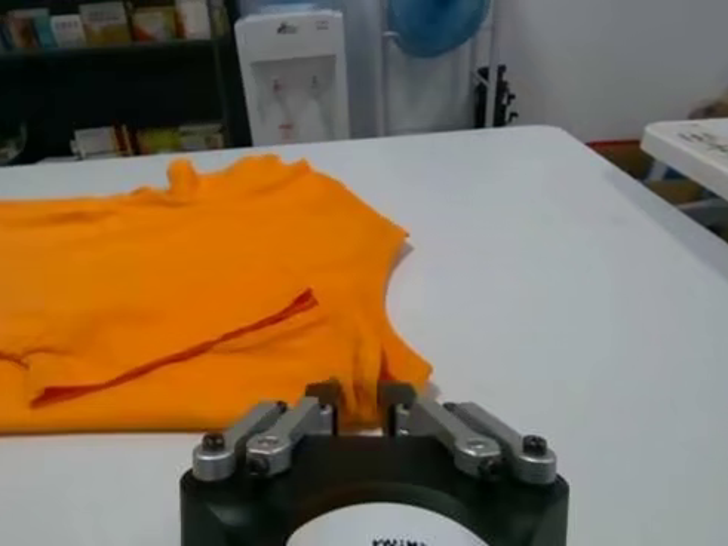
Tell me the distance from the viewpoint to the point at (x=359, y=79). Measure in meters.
Approximately 1.752 m.
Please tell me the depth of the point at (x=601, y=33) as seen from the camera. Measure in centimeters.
172.8 cm from the camera.
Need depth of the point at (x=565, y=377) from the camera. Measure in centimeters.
The point at (x=565, y=377) sits about 25.1 cm away.
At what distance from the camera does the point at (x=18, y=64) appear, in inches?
63.3 in from the camera.
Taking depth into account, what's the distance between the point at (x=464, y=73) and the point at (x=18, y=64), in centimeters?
Estimated: 155.9 cm.
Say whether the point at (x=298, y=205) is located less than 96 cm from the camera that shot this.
yep
